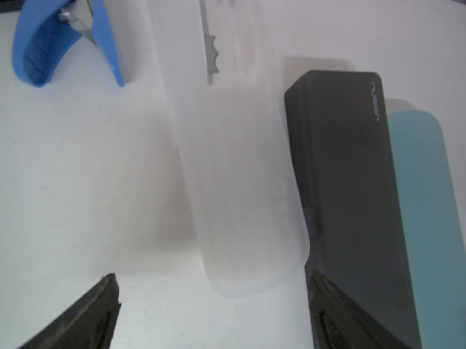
[request] In the camera image, does the clip fail to be on the gripper's right?
[reply] yes
[request] Which side of the frame should the arm head for if it wants to avoid the clip: right or left?
[reply] right
